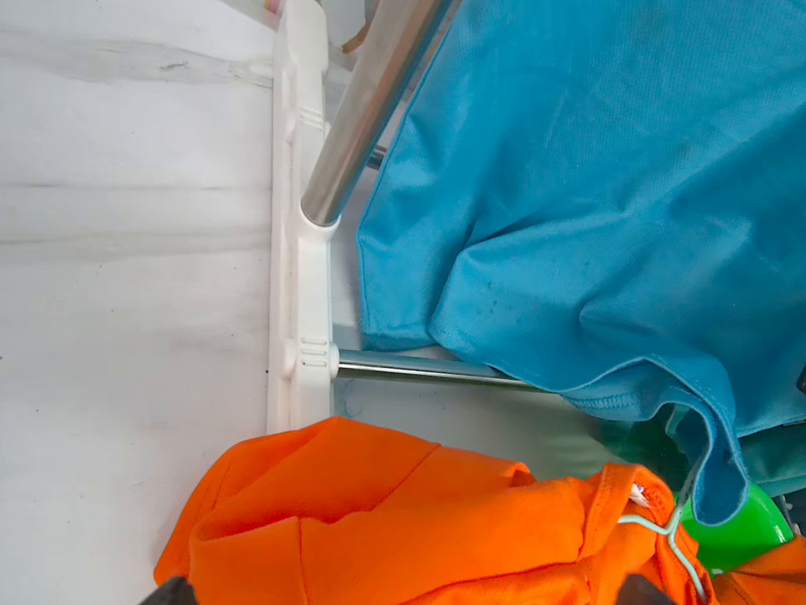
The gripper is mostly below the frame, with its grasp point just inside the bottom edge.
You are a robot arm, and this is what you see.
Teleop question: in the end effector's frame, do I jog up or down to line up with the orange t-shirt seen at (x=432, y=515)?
down
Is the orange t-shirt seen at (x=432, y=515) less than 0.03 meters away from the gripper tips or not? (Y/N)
N
